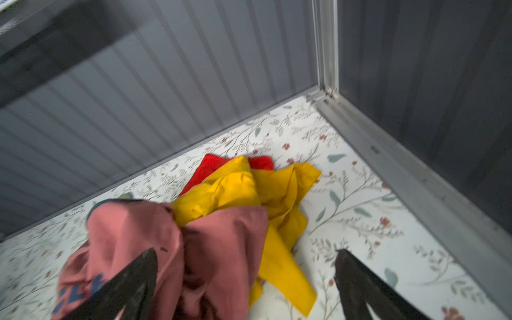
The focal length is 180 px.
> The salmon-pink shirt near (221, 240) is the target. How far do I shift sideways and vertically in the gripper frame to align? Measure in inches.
left: 1.1 in, down: 3.2 in
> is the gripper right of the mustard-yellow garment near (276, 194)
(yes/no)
no
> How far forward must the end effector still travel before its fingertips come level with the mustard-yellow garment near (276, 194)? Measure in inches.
roughly 6.8 in
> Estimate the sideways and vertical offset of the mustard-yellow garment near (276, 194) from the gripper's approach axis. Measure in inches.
right: 2.0 in, down: 3.8 in
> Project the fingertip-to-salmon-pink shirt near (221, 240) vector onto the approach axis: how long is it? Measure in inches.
roughly 3.0 in
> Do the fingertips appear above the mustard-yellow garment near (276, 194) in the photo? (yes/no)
no
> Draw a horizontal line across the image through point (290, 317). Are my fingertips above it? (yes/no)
yes
